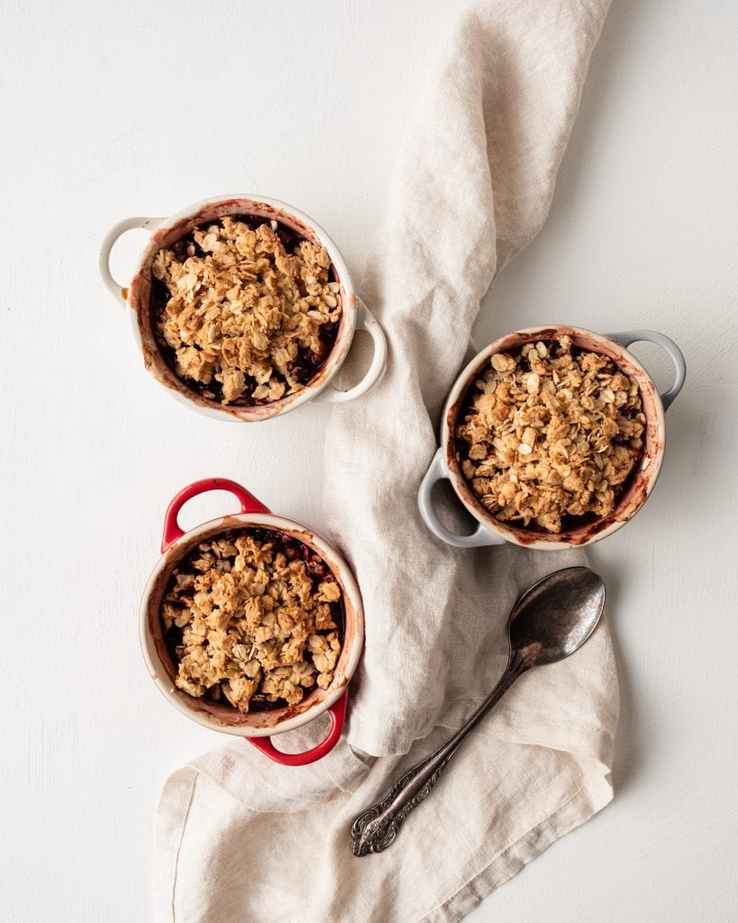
**Question:** Give the 3D distance separating the spoon bowl near [556, 616] and the red-handled ramekin near [226, 714]. Reply in plain English.
**Answer:** A string stretched from the spoon bowl near [556, 616] to the red-handled ramekin near [226, 714] would measure 0.167 metres.

**Question:** Camera-to-metal spoon near [532, 645] range? Reply in plain English.
**Answer:** Judging by eye, the metal spoon near [532, 645] is 0.562 metres from the camera.

**Question:** Checking: how far is the ornate spoon handle near [422, 778] from my camera right now? Reply in plain English.
**Answer:** The ornate spoon handle near [422, 778] sits 0.559 metres from the camera.

**Question:** Give the depth of the red-handled ramekin near [226, 714] relative to the camera. Reply in plain English.
**Answer:** The camera's distance to the red-handled ramekin near [226, 714] comes out to 0.518 metres.

**Question:** Under 0.2 metres from the camera, the white ramekin near [296, 225]?
**Answer:** No.

